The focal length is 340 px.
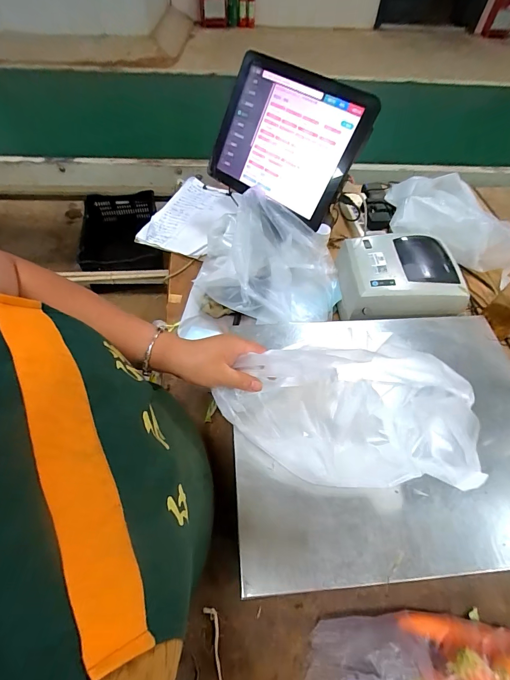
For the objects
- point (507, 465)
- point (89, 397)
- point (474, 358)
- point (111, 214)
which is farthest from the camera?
point (111, 214)

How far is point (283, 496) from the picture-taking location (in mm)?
460

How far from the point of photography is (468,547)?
426mm

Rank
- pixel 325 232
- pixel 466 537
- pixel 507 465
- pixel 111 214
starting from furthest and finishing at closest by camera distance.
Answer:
pixel 111 214 > pixel 325 232 > pixel 507 465 > pixel 466 537

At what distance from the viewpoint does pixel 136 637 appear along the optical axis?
20.6cm

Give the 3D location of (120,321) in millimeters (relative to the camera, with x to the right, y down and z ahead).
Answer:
(-162, -22, 408)

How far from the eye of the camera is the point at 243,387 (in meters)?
0.428

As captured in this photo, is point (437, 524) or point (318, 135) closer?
point (437, 524)

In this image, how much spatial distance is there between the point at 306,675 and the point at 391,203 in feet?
3.418

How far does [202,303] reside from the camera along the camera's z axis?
0.773m

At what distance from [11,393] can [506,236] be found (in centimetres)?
101.2

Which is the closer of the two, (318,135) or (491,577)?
(491,577)

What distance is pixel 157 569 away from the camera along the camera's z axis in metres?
0.237

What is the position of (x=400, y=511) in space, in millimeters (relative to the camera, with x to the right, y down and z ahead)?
(195, 231, 453)

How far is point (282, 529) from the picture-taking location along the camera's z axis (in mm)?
436

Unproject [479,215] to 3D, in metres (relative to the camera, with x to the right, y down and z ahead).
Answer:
(0.542, -0.300, 0.815)

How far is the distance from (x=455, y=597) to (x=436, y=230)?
77.5 cm

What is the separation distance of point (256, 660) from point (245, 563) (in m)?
0.161

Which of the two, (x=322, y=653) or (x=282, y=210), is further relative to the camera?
(x=282, y=210)

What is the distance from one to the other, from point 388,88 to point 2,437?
6.415 feet

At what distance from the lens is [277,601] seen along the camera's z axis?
489 mm

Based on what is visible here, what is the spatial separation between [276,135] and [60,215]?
6.174 feet

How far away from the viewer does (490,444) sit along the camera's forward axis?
50.6 cm
